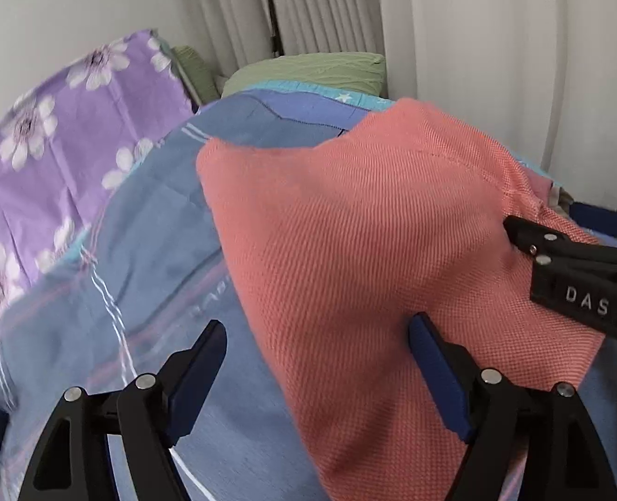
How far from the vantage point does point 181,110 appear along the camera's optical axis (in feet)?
2.573

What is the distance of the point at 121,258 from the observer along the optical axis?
1.265ft

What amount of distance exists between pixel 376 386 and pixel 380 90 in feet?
2.005

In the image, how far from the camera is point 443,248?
11.9 centimetres

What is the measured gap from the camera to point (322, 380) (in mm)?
88

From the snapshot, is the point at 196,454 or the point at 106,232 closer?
the point at 196,454

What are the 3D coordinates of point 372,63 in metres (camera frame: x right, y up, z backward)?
(0.132, 0.400, -0.505)

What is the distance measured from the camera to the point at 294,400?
85mm

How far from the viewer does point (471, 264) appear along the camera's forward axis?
11.7 centimetres

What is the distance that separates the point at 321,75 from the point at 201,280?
495 mm

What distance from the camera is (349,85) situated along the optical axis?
0.511 m

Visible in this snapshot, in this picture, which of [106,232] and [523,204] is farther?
[106,232]

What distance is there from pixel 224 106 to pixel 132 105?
1.596ft

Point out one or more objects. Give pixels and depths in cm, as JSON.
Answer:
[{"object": "blue bed cover", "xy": [174, 233], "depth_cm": 36.4}, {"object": "coral knit garment", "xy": [369, 261], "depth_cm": 11.2}, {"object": "green pillow", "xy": [314, 70], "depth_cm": 55.2}]

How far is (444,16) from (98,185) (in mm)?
992

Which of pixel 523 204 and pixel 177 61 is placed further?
pixel 177 61

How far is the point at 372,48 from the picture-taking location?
586 mm

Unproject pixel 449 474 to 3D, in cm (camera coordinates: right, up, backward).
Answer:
(4.6, -7.6, -6.5)
